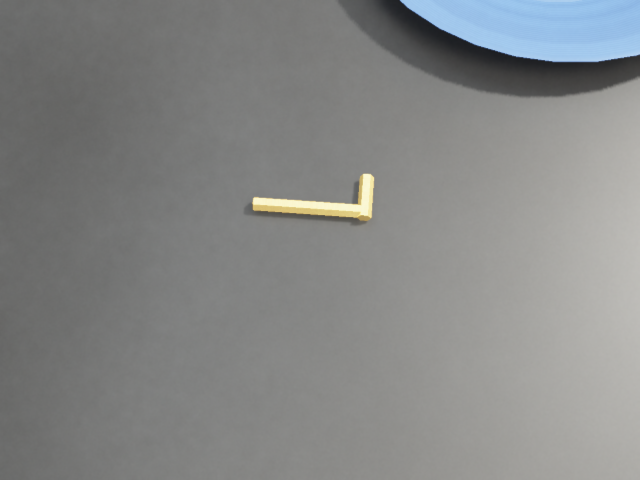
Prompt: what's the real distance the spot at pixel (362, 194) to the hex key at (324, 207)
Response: 1.8 cm

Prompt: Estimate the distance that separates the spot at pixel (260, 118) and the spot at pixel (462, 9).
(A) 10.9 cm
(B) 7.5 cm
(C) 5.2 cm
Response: A

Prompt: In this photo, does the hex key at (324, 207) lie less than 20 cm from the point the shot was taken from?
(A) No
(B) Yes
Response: A

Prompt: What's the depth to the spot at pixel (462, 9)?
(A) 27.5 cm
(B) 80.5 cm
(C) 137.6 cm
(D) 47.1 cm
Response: D

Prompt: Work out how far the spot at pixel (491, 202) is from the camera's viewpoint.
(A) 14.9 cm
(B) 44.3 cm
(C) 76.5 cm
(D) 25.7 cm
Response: B

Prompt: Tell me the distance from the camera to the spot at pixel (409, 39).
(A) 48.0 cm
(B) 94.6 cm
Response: A

